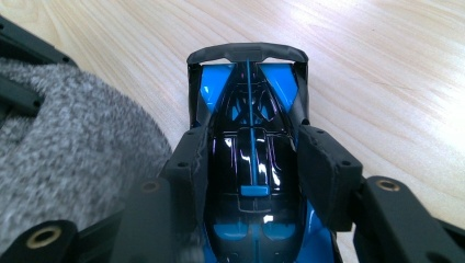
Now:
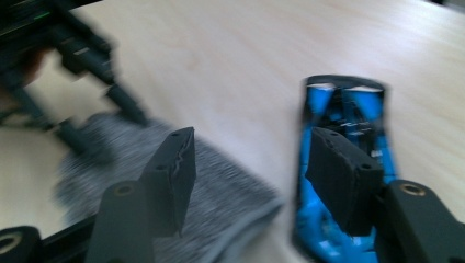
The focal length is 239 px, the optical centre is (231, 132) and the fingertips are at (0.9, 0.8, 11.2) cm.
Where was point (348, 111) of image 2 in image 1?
[254, 98]
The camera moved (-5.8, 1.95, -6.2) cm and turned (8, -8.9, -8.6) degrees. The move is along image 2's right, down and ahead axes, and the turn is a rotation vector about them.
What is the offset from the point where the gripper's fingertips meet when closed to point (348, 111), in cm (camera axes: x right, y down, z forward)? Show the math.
In image 1: (254, 98)
Lens distortion: small
Corrected for the turn = (254, 98) rotated by (-8, 8.9, 8.6) degrees = (294, 138)
Disparity in x = 294 − 348 = -54 px
Pixels from centre = 294 − 231 = 63 px
Depth = (focal length × move right − pixels from centre × move ahead) / disparity = (239 × (-5.8) − 63 × (-6.2)) / (-54) = (-1386.2 − (-390.6)) / (-54) = -995.6 / (-54) = 18.4 cm
Right of the camera = (x − centre x) × depth / focal length = (348 − 231) × 18.4 / 239 = 9.0 cm
Down from the camera = (y − centre y) × depth / focal length = (111 − 132) × 18.4 / 239 = -1.6 cm
From the fingertips = (right, down, depth) − fingertips = (9.0, -1.6, 18.4) − (0.9, 0.8, 11.2) = (8.1, -2.4, 7.2) cm
Between the fingers? no
